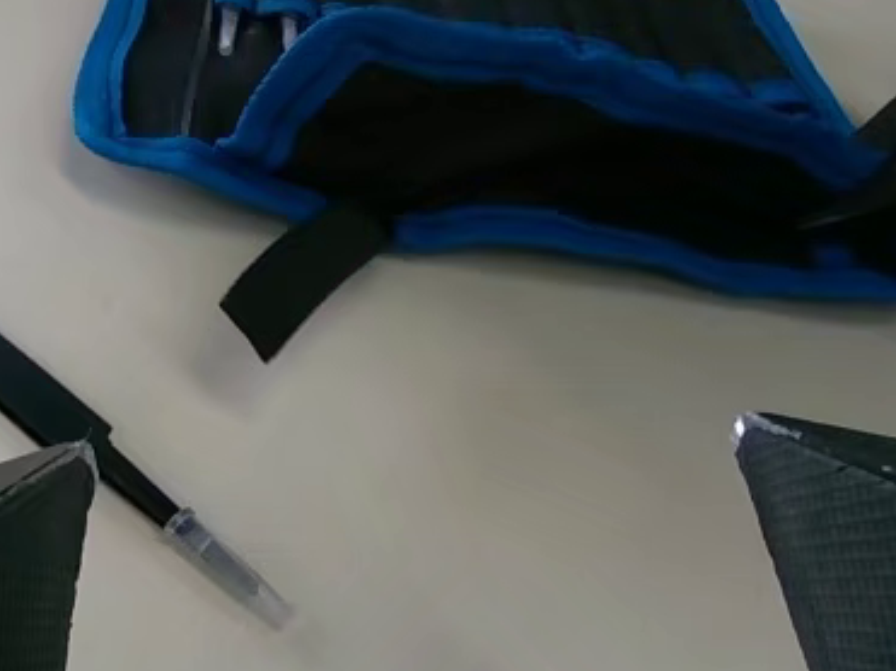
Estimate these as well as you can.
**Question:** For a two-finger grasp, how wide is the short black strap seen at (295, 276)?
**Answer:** 16 millimetres.

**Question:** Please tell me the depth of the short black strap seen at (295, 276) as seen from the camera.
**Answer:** 193 millimetres.

